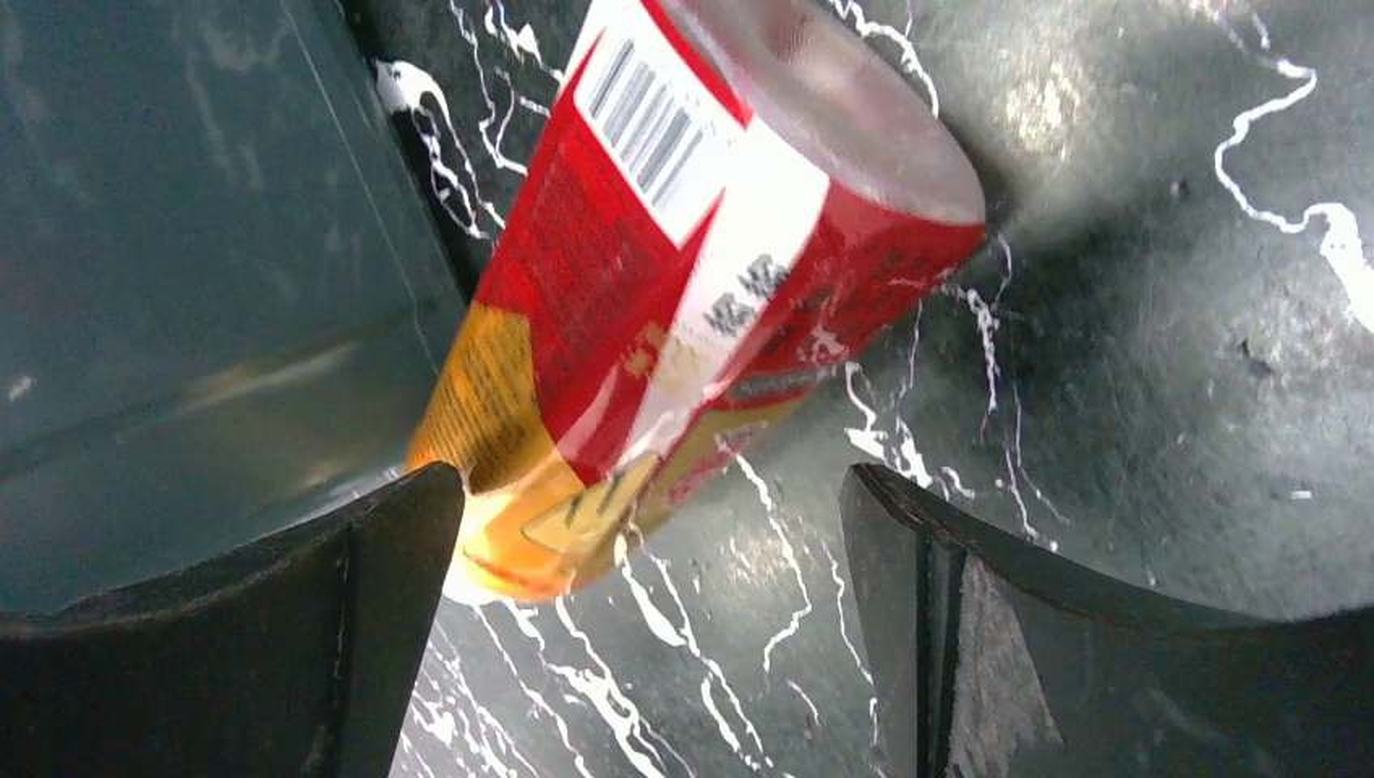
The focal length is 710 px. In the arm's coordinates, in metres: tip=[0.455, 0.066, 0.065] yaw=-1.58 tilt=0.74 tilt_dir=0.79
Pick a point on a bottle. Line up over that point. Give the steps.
Bottle: at (746, 214)
Going straight down, the gripper lands at: (648, 477)
Gap right in the picture ≈ 0.028 m
Gap up in the picture ≈ 0.058 m
Picture right, in the arm's axes = (cos(yaw), sin(yaw)) = (cos(-1.58), sin(-1.58)) = (-0.009, -1.000)
Picture up, in the arm's axes = (-sin(yaw), cos(yaw)) = (1.000, -0.009)
Move = gap right × picture right + gap up × picture up = 0.028 × (-0.009, -1.000) + 0.058 × (1.000, -0.009) = (0.058, -0.029) m
Target = tip + move = (0.455, 0.066) + (0.058, -0.029) = (0.513, 0.037) m
Length of the move = √(0.058² + (-0.029)²) = 0.065 m
Lined up before the move (within 0.02 m)? 0.065 ≥ 0.02, so no
